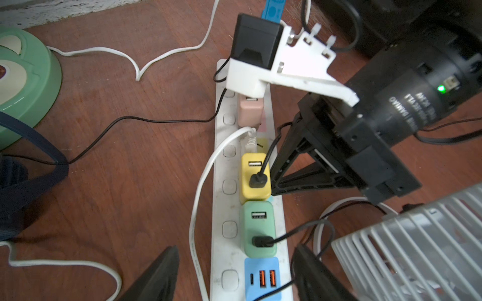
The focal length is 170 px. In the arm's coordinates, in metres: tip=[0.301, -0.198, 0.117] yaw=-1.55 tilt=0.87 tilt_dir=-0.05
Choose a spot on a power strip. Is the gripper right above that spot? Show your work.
Power strip: pixel (229, 187)
Where the gripper would land: (232, 239)
Gap right in the image ~ -0.004 m
Gap up in the image ~ 0.049 m
Image right, in the arm's axes = (cos(yaw), sin(yaw)) = (cos(-1.55), sin(-1.55)) = (0.021, -1.000)
Image up, in the arm's axes = (-sin(yaw), cos(yaw)) = (1.000, 0.021)
Move = gap right * image right + gap up * image up = -0.004 * (0.021, -1.000) + 0.049 * (1.000, 0.021) = (0.049, 0.005) m
Goal = tip + move = (0.301, -0.198) + (0.049, 0.005) = (0.350, -0.193) m
Length of the move = sqrt(0.049**2 + 0.005**2) = 0.049 m
Lined up (within 0.02 m)? 0.049 >= 0.02, so no
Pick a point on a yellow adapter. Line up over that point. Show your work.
Yellow adapter: pixel (249, 194)
Where the gripper would land: (232, 239)
Gap right in the image ~ 0.013 m
Gap up in the image ~ 0.035 m
Image right, in the arm's axes = (cos(yaw), sin(yaw)) = (cos(-1.55), sin(-1.55)) = (0.021, -1.000)
Image up, in the arm's axes = (-sin(yaw), cos(yaw)) = (1.000, 0.021)
Move = gap right * image right + gap up * image up = 0.013 * (0.021, -1.000) + 0.035 * (1.000, 0.021) = (0.035, -0.012) m
Goal = tip + move = (0.301, -0.198) + (0.035, -0.012) = (0.336, -0.210) m
Length of the move = sqrt(0.035**2 + (-0.012)**2) = 0.037 m
Lined up before moving (within 0.02 m)? 0.037 >= 0.02, so no
